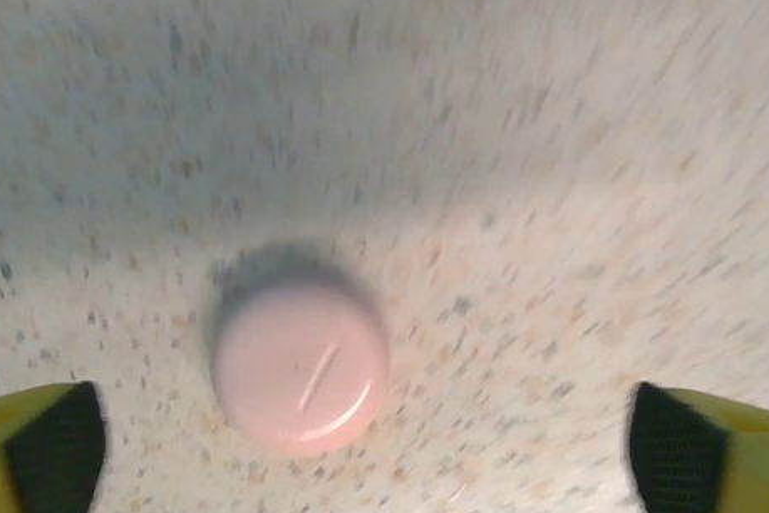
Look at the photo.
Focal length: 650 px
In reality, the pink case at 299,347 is 4.9cm wide.
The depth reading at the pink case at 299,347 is 18.3cm.
